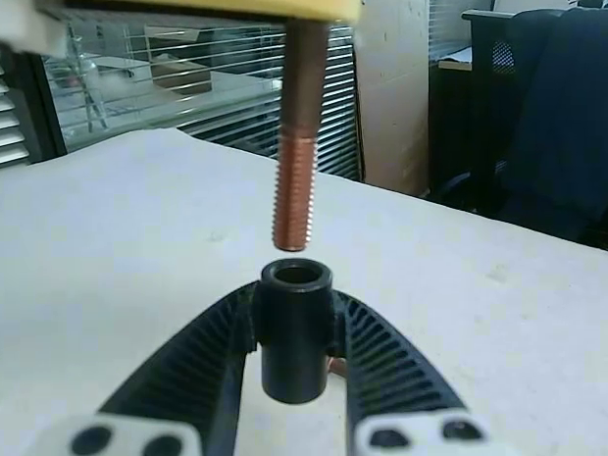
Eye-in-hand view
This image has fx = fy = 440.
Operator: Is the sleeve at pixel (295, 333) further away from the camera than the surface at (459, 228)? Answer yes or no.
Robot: no
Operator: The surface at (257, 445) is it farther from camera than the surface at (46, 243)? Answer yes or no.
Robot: no
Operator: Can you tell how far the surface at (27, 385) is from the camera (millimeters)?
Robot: 284 millimeters
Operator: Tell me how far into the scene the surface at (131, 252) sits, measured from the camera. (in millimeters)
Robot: 430 millimeters
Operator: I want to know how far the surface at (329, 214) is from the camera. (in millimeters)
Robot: 490 millimeters
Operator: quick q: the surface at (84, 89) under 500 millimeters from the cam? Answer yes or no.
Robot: no
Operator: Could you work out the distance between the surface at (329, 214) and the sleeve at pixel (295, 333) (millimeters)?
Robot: 374 millimeters
